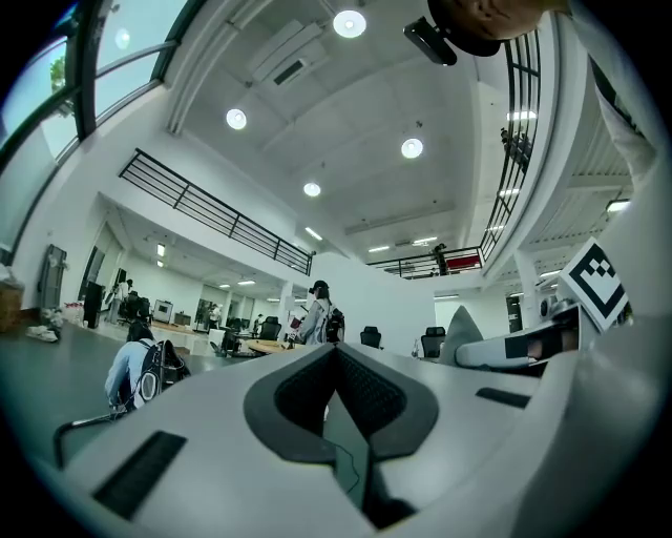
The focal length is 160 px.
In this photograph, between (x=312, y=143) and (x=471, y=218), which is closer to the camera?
(x=312, y=143)

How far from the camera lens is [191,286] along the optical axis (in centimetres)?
447.4

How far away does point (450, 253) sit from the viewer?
5378 millimetres

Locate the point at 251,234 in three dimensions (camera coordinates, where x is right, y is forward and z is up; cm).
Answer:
(-222.9, 393.1, 84.1)

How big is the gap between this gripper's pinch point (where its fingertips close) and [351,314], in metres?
4.453

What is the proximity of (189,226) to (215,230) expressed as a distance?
1.989 ft

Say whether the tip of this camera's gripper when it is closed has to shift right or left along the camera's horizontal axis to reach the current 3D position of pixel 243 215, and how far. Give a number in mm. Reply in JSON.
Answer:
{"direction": "left", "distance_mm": 2468}

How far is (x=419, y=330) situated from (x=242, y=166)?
6.420 m

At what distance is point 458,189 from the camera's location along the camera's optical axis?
4.706 m

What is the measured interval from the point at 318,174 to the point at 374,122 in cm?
242.9

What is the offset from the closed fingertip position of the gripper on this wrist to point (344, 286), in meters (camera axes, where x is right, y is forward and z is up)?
(0.296, 4.634, -0.553)

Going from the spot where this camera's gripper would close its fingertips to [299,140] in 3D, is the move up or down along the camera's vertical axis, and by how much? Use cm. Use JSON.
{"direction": "up", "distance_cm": 377.6}

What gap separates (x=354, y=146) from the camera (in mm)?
4110

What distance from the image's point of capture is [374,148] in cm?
411.1

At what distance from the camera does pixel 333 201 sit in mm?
6027

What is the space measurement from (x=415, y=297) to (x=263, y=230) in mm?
4655

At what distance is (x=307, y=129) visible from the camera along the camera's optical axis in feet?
12.002

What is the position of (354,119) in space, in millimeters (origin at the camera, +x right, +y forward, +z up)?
(530, 3383, 3991)

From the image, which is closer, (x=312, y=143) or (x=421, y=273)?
(x=312, y=143)

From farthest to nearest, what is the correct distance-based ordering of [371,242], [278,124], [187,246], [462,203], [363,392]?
1. [371,242]
2. [462,203]
3. [278,124]
4. [187,246]
5. [363,392]

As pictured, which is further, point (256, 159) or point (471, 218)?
point (471, 218)

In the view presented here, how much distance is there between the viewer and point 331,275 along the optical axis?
510.2cm

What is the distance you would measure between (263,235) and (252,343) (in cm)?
322.5

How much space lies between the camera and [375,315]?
13.327 ft

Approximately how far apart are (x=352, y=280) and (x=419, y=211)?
4.292 metres

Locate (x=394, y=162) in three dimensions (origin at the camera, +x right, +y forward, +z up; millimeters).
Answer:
(1914, 4415, 3351)

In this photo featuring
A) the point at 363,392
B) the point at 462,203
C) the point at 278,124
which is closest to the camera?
the point at 363,392
